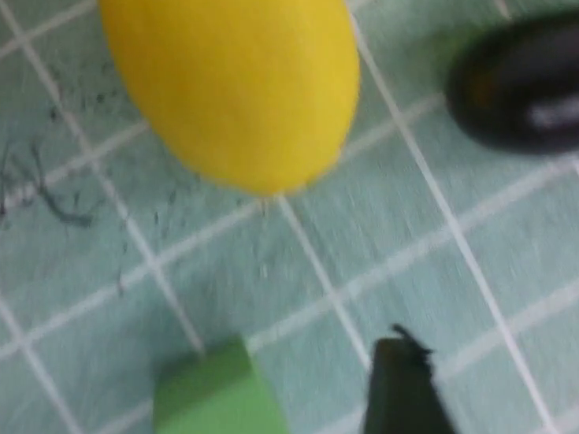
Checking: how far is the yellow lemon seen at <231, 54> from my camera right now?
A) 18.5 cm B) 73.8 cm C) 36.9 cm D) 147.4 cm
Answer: A) 18.5 cm
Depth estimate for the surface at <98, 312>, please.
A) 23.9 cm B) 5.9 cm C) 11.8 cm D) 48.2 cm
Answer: A) 23.9 cm
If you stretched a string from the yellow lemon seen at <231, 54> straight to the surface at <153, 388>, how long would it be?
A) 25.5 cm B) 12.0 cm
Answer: B) 12.0 cm
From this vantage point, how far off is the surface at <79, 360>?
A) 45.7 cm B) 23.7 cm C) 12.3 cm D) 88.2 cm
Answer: B) 23.7 cm
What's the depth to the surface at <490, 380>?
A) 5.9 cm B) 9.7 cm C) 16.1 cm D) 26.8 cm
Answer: D) 26.8 cm
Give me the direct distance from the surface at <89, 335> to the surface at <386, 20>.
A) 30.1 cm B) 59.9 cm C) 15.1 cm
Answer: C) 15.1 cm
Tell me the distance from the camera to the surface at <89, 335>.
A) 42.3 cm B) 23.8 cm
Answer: B) 23.8 cm
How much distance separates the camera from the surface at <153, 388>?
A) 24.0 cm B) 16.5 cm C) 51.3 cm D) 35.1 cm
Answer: A) 24.0 cm
